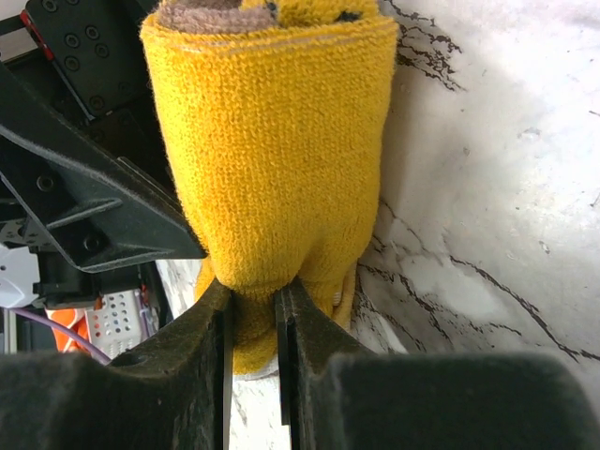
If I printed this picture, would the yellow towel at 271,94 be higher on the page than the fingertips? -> Yes
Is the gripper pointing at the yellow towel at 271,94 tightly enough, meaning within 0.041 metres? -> No
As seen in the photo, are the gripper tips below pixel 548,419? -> No
